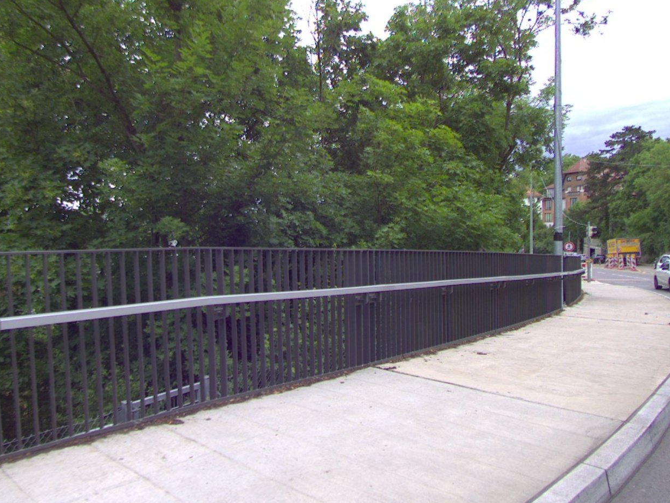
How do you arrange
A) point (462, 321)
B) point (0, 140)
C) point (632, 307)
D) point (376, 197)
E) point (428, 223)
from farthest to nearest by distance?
point (632, 307) → point (376, 197) → point (428, 223) → point (462, 321) → point (0, 140)

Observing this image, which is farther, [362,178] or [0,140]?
[362,178]

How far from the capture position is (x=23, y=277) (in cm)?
595

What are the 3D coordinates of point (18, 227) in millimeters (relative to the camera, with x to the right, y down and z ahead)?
(-4102, -298, 6487)

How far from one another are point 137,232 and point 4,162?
7.03 ft

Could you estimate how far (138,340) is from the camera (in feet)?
25.6

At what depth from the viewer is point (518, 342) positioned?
27.2 feet

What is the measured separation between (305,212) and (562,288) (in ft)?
23.1

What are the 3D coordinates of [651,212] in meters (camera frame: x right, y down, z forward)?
(39.98, -4.84, 75.72)

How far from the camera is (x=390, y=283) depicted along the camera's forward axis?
6372 millimetres

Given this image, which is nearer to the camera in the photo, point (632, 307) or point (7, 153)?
point (7, 153)

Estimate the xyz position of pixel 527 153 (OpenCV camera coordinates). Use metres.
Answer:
(6.41, -3.21, 19.40)

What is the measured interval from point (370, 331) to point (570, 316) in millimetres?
7386

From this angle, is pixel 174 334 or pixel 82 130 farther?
pixel 82 130

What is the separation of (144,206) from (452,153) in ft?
33.7

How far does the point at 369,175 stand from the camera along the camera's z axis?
12047mm

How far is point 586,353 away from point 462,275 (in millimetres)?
1849

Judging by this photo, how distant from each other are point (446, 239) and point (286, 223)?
3.39 meters

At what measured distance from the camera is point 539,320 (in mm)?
11185

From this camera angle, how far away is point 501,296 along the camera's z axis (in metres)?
9.65

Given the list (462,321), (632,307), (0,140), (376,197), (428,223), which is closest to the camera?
(0,140)

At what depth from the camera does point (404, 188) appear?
40.1 feet

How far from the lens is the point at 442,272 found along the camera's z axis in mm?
7825
